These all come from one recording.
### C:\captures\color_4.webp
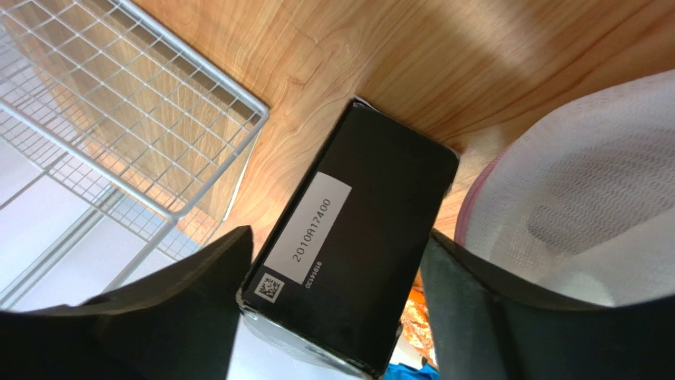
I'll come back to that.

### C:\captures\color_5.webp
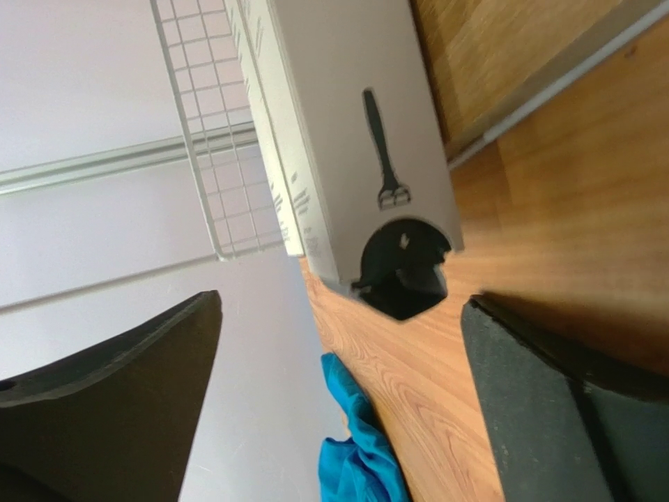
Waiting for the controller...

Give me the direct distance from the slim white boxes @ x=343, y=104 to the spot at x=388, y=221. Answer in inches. 1 inch
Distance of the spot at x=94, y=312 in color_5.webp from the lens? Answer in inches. 28 inches
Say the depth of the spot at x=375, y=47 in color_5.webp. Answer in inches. 4 inches
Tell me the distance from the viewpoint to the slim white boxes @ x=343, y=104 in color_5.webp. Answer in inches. 4 inches
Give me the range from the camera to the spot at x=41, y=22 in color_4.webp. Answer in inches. 10 inches
